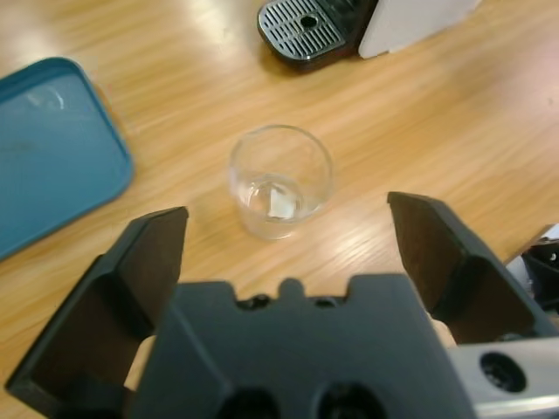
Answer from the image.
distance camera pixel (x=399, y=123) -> 11.5 inches
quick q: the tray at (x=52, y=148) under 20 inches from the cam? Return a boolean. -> true
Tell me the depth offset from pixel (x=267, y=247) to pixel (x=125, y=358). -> -6.6 inches
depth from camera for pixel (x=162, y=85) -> 10.6 inches
